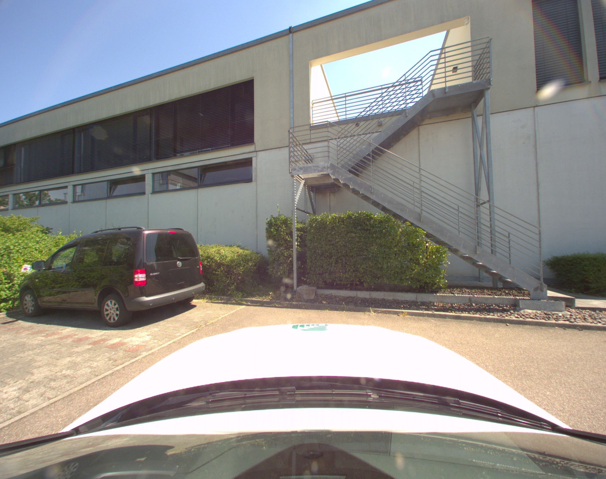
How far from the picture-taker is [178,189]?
33.0 feet

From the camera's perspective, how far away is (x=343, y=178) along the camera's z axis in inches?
218

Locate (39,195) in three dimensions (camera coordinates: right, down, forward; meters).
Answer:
(-17.82, -2.79, 15.09)

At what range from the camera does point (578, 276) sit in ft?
16.7

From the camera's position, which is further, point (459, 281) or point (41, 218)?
point (41, 218)

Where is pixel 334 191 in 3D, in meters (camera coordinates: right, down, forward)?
(0.93, -1.59, 7.82)

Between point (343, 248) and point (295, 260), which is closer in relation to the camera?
point (343, 248)

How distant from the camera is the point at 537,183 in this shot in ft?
20.3

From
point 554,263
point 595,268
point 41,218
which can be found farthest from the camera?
point 41,218

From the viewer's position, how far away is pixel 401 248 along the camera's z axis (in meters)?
5.05

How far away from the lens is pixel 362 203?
25.0 ft

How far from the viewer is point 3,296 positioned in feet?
17.3

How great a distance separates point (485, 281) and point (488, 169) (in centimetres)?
299

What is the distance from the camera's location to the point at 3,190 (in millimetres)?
14359

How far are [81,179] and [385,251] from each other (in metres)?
15.8

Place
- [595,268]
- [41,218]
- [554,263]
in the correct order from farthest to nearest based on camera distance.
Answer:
[41,218], [554,263], [595,268]

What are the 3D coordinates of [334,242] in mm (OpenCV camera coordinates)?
(673, 99, 5529)

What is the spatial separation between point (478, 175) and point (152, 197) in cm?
1261

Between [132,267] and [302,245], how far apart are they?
4194 mm

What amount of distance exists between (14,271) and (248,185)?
6.63 m

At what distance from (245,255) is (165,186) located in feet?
24.4

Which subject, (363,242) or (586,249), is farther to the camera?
(586,249)

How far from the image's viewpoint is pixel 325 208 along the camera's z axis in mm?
7974
